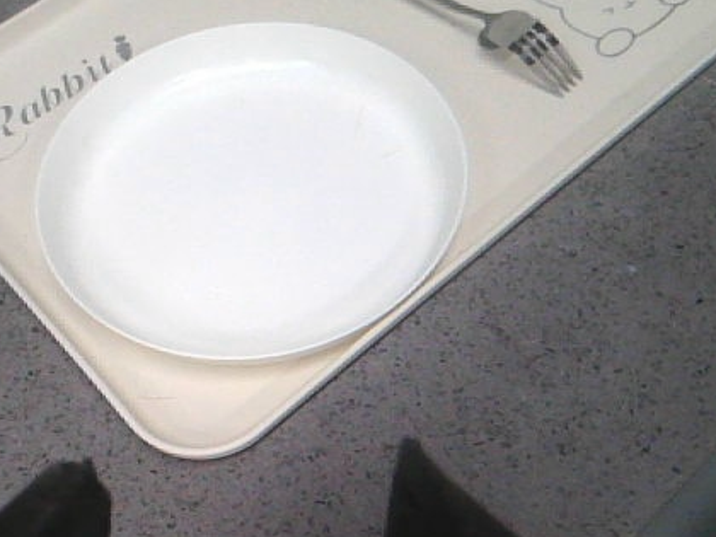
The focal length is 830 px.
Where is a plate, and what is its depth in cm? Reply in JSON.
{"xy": [254, 188], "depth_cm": 37.3}
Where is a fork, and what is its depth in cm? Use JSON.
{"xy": [515, 31], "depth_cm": 40.4}
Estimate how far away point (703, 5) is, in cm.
40.1
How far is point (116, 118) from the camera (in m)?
0.396
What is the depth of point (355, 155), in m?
0.376
